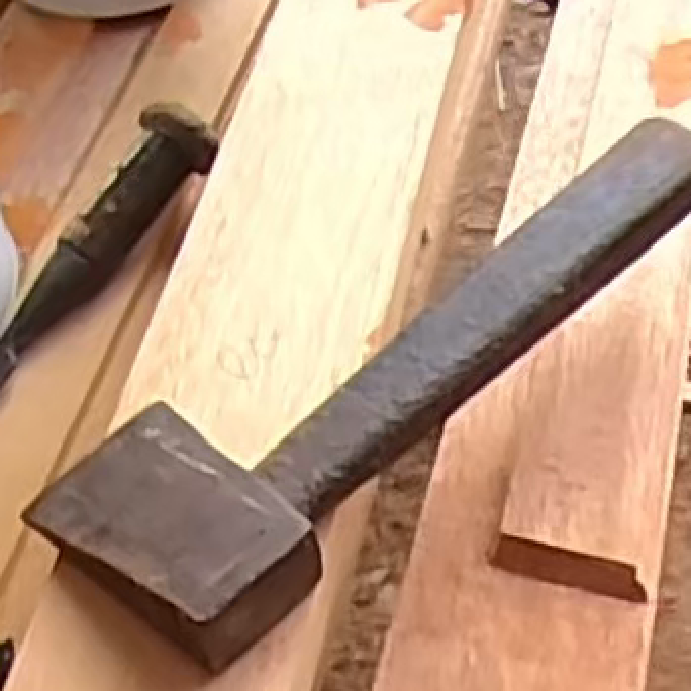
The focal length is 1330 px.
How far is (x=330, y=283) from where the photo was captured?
23.96 inches

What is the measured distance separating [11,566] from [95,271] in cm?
15.2

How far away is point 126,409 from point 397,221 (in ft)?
0.527

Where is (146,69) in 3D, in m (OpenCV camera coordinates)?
(-0.120, -0.166, 0.785)

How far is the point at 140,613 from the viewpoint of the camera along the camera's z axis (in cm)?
50.8

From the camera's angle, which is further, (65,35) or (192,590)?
(65,35)

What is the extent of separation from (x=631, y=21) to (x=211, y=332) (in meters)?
0.366

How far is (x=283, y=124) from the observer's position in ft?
2.193

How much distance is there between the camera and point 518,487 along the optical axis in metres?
0.618

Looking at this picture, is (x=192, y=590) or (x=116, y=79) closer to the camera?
(x=192, y=590)

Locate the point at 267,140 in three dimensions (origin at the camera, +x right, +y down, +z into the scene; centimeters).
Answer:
(-3.9, -10.3, 66.1)

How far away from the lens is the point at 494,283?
56.9 centimetres

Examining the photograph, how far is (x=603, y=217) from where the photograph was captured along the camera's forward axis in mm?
588

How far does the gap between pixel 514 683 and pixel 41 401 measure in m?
0.254

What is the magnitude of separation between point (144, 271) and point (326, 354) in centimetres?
14.1

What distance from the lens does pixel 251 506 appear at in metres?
0.507

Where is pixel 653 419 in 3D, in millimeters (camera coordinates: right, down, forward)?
(143, 33, 639)

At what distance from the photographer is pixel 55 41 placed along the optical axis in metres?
0.813

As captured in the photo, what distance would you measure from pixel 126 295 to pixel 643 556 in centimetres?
27.7

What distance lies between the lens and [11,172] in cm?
74.6
